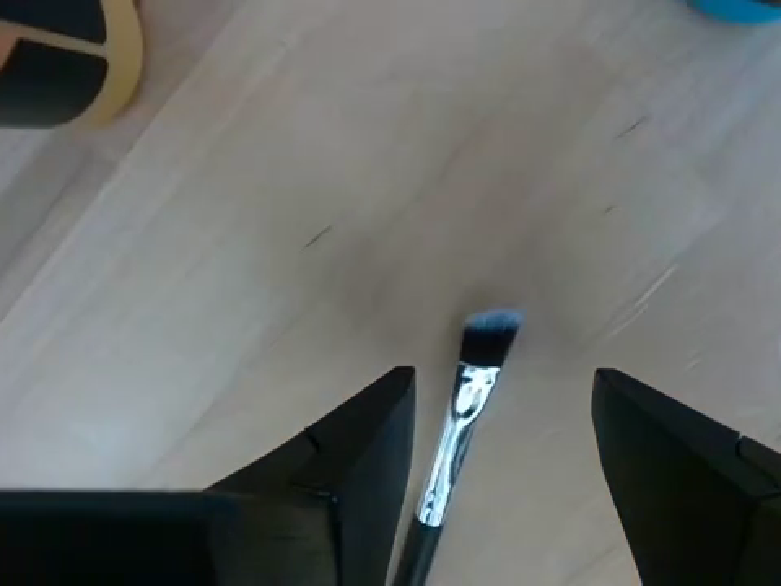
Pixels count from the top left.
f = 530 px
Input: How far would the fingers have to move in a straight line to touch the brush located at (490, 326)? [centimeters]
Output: 1.4cm
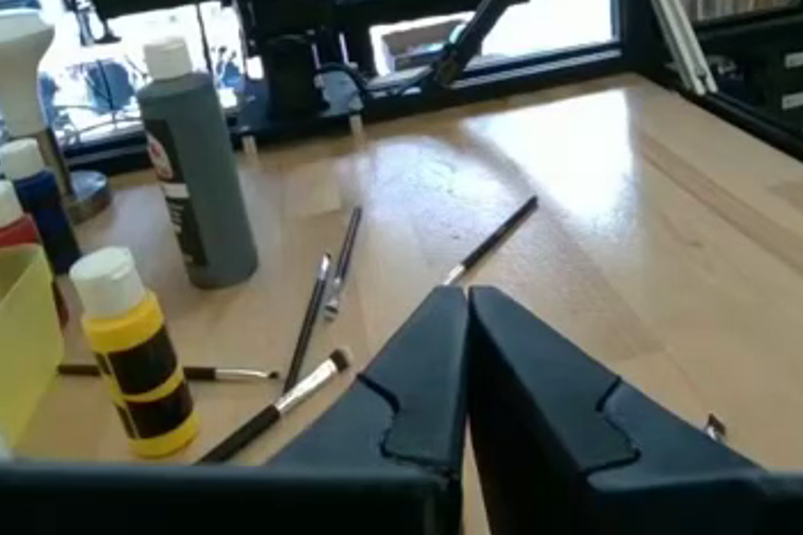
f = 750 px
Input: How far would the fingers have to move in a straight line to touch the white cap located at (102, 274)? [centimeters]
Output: 24.7cm
